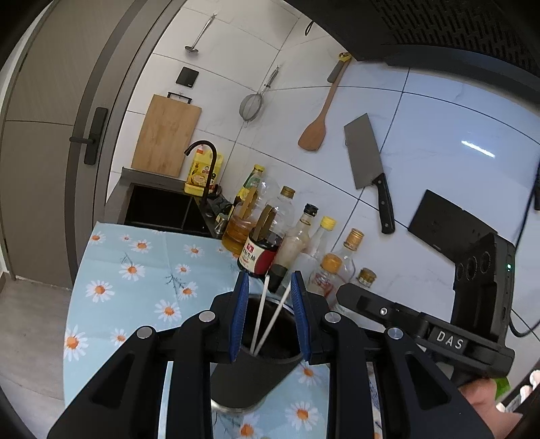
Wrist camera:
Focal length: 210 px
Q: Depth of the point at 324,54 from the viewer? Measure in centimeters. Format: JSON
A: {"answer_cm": 57.3}
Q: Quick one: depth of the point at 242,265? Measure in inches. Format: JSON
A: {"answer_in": 22.8}
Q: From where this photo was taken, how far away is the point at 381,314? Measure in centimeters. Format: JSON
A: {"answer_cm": 12.6}
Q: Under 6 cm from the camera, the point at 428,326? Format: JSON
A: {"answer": false}
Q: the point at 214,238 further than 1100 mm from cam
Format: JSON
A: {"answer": false}
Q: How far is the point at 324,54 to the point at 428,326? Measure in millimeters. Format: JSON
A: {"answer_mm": 870}
